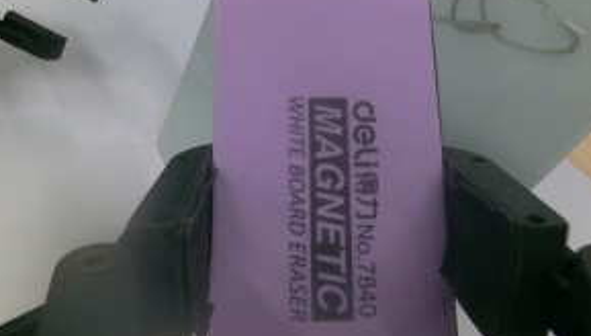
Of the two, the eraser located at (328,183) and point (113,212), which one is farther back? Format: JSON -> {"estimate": "point (113,212)"}
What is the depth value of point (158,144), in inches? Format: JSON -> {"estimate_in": 13.5}
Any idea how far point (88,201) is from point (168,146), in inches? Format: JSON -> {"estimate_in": 2.6}
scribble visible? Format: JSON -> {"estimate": true}
